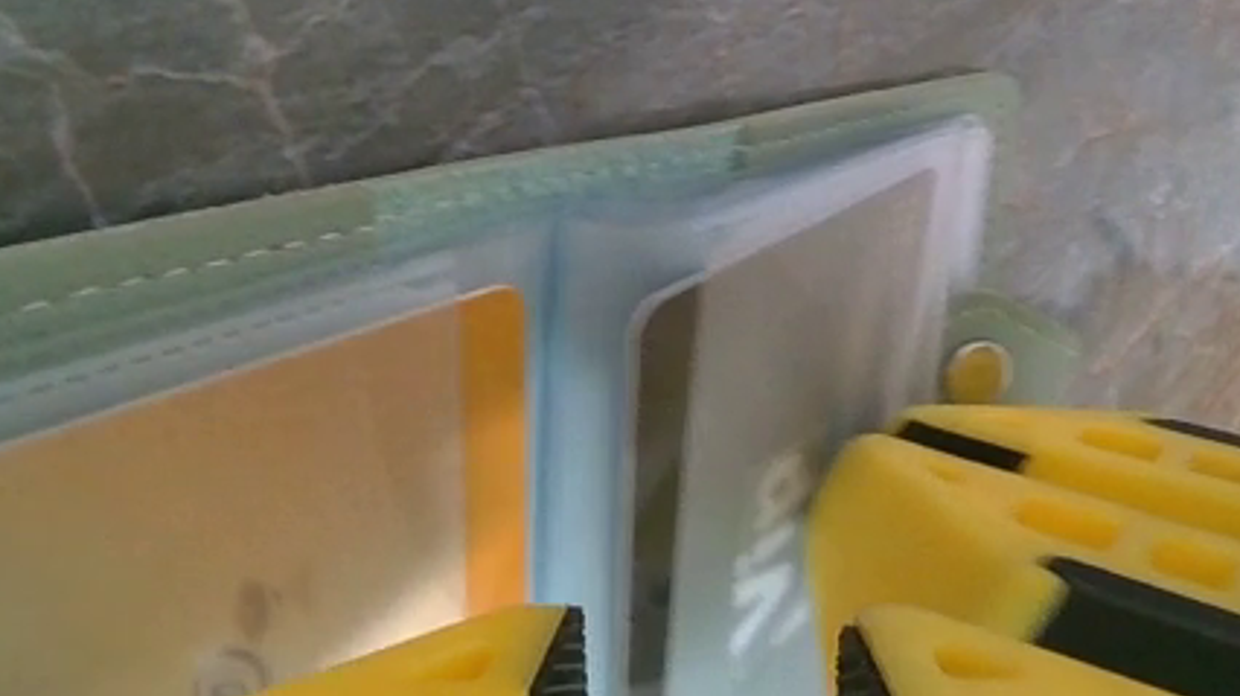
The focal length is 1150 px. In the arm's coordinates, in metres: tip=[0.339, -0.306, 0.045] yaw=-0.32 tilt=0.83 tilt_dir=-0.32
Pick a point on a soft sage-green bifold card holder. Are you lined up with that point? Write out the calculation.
Soft sage-green bifold card holder: at (117, 479)
Where the gripper would land if lowered straight down: (526, 527)
Offset right in the picture ≈ -0.032 m
Offset up in the picture ≈ 0.024 m
Picture right, in the arm's axes = (cos(yaw), sin(yaw)) = (cos(-0.32), sin(-0.32)) = (0.949, -0.315)
Picture up, in the arm's axes = (-sin(yaw), cos(yaw)) = (0.315, 0.949)
Move = offset right · picture right + offset up · picture up = -0.032 · (0.949, -0.315) + 0.024 · (0.315, 0.949) = (-0.023, 0.033) m
Goal = tip + move = (0.339, -0.306) + (-0.023, 0.033) = (0.316, -0.273) m
Distance to move = √((-0.023)² + 0.033²) = 0.040 m
Lined up (within 0.02 m)? 0.040 ≥ 0.02, so no
